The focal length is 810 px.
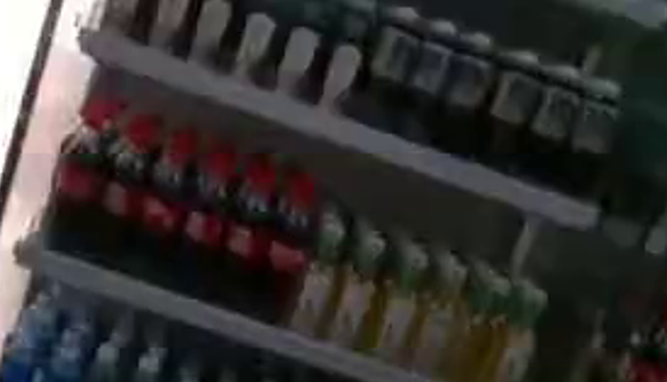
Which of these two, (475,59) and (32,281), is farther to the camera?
(32,281)

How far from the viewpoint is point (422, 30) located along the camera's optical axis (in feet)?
4.45

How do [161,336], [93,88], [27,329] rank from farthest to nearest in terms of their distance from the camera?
[93,88] > [161,336] > [27,329]

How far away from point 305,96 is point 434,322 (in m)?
0.43

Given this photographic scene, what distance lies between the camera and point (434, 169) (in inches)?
52.16

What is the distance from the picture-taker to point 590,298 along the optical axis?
1.32 meters

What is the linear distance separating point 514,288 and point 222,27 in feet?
2.12

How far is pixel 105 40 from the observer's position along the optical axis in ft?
4.12

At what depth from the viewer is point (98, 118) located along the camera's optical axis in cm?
137.6

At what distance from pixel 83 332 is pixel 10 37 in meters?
0.81

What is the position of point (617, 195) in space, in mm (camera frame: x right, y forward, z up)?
(450, 1356, -11)

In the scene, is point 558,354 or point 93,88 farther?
point 93,88

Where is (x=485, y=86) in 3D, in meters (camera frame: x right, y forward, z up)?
(0.241, 1.363, 0.167)

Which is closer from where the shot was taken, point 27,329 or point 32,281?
point 27,329

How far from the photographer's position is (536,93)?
1.38 meters

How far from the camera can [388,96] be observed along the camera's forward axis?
4.468 feet

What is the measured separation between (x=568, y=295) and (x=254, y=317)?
1.719ft

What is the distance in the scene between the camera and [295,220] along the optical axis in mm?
1322

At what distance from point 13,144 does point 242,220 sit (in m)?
0.38

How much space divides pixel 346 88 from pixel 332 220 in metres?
0.22

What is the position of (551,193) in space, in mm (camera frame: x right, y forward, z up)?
(352, 1375, -7)

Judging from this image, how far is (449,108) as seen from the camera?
1366 mm

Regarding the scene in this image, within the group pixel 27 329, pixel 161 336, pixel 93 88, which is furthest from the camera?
pixel 93 88
